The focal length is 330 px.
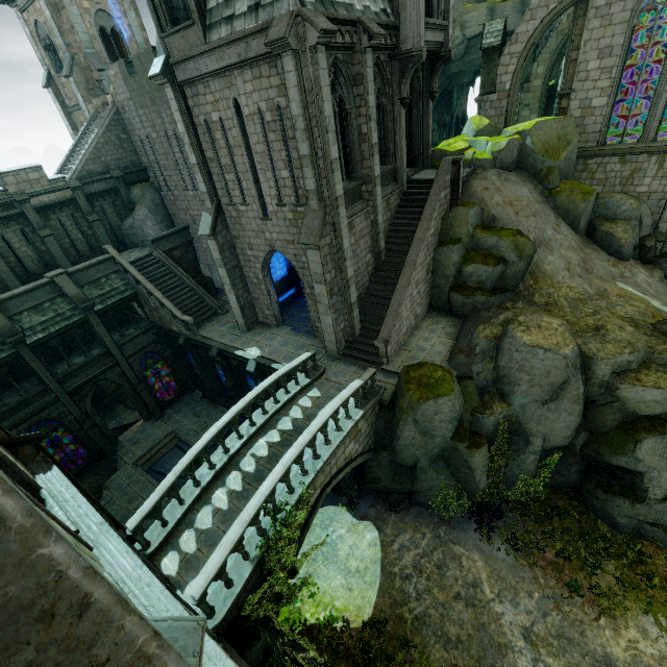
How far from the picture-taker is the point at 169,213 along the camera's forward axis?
2536cm

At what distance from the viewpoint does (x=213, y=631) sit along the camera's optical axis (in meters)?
8.14

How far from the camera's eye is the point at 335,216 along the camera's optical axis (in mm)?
13141

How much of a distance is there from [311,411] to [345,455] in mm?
2208

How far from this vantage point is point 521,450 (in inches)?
557

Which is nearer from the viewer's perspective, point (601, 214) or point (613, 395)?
point (613, 395)

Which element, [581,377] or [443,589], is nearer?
[581,377]

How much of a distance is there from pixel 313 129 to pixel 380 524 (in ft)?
55.2

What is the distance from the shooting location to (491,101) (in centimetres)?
2078

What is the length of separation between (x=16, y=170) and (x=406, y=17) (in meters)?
21.9

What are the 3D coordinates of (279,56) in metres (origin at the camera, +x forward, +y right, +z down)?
(10.80, -1.74, -8.96)

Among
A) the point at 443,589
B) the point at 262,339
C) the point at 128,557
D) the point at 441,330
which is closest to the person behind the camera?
the point at 128,557

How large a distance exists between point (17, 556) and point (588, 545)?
18.3 meters

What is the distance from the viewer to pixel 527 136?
18.2 metres

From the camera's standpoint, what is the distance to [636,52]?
43250mm

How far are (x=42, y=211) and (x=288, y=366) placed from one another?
19.2m

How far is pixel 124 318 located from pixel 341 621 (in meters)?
23.8

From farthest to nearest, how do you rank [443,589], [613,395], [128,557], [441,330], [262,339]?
[262,339], [441,330], [443,589], [613,395], [128,557]

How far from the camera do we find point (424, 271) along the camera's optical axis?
1691 cm

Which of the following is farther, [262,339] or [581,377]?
[262,339]

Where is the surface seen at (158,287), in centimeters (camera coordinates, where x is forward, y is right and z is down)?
(2200, -1152, -306)

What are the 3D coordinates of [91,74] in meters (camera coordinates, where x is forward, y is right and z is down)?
(24.09, -17.51, -18.71)

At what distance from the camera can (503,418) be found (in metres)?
13.6
